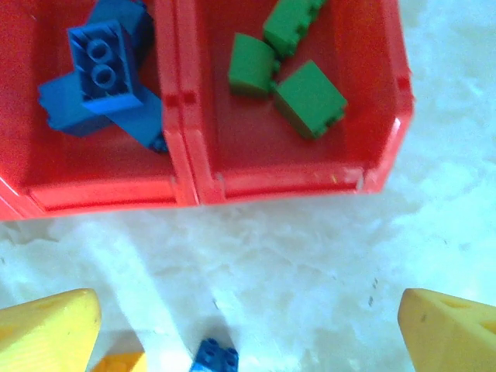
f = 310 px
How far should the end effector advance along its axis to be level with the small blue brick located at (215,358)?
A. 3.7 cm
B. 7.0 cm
B
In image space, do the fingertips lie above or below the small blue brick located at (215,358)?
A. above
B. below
A
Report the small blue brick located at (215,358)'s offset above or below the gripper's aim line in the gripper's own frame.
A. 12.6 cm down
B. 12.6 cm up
A
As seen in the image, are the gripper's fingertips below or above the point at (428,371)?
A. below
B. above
B
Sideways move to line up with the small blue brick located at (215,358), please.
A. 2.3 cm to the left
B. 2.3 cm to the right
A
